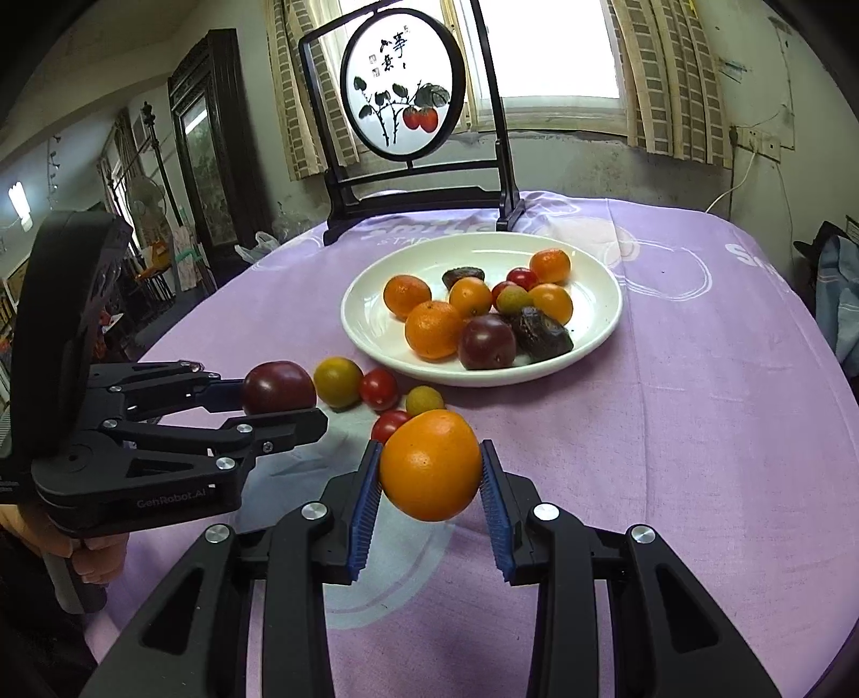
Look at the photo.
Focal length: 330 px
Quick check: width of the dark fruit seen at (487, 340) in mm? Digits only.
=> 36
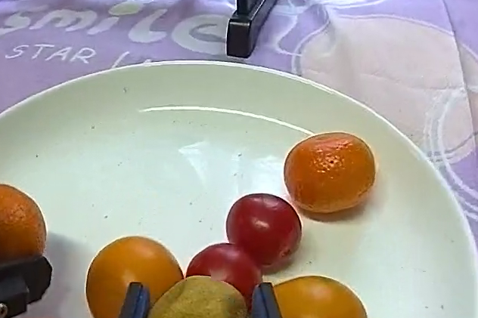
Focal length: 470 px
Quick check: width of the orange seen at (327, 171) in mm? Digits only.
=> 42
